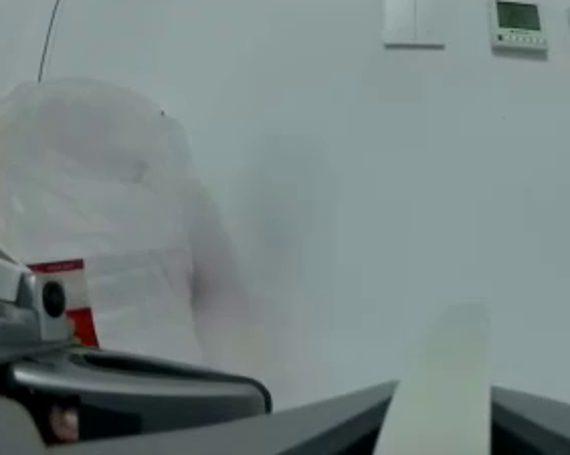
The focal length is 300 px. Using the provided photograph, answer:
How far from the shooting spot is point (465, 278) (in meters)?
0.340

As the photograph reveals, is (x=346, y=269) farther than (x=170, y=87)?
No

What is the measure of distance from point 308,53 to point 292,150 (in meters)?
0.142

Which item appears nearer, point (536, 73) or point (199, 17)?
point (536, 73)

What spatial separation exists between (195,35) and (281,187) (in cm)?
30.1

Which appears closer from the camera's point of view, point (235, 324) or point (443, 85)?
point (443, 85)

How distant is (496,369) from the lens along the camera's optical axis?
0.323 m

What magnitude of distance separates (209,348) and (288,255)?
0.201m

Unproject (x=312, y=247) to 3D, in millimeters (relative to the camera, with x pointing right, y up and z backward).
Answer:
(35, -27, -418)

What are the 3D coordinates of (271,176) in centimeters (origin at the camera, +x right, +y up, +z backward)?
(-1.9, 6.8, -43.7)

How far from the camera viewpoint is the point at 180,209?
38.3 cm

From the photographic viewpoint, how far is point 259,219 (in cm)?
44.6

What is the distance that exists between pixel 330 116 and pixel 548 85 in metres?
0.312

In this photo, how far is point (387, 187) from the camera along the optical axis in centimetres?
37.7

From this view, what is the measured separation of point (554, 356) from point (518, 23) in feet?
1.645

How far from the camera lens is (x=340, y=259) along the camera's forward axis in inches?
15.88

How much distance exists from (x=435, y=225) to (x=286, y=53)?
1.065ft

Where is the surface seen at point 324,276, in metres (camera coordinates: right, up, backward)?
(0.050, -0.065, -0.413)

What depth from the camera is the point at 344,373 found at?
0.408 m

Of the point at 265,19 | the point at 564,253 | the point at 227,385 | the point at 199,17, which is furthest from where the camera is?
the point at 199,17

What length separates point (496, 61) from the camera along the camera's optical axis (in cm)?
31.4

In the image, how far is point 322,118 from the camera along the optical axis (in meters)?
0.408

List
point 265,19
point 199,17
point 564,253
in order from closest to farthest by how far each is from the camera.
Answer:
point 564,253 → point 265,19 → point 199,17
